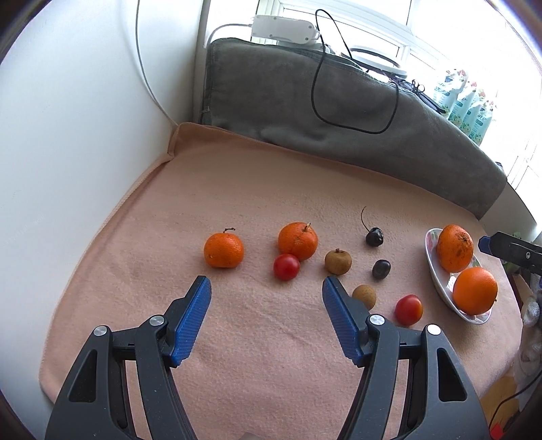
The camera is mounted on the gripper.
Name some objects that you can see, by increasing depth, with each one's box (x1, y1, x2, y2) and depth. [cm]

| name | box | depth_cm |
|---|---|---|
| red cherry tomato | [394, 294, 423, 327] | 16.2 |
| red cherry tomato | [273, 254, 300, 281] | 18.9 |
| dark cherry | [361, 206, 383, 247] | 24.0 |

